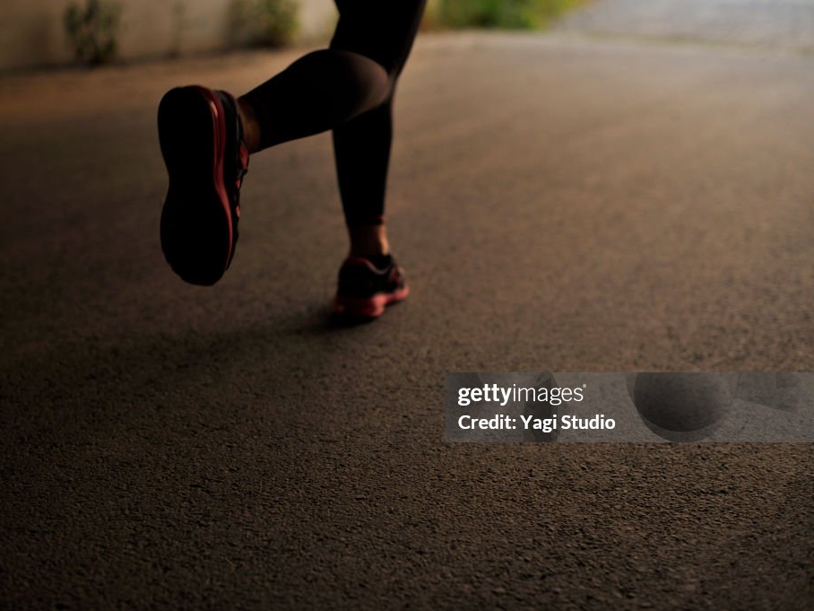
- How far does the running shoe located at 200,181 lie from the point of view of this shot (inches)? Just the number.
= 70.1
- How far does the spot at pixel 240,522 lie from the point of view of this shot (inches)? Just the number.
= 65.2
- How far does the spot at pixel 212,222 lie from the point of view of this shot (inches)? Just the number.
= 70.8
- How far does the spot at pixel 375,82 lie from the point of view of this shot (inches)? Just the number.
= 75.4
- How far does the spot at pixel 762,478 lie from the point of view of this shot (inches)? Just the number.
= 68.6
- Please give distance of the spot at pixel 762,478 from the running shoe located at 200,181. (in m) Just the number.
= 0.826
